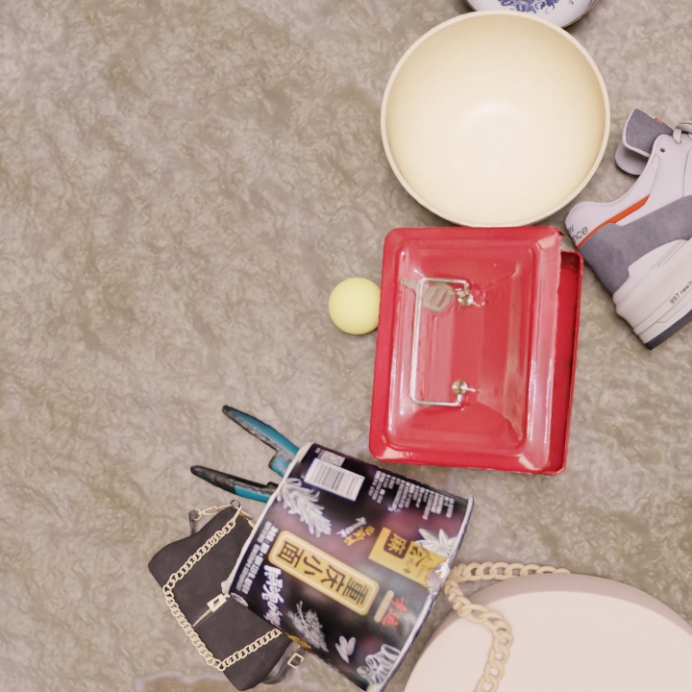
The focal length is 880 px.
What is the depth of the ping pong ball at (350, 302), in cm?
61.8
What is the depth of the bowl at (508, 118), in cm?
61.2
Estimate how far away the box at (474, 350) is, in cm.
59.2
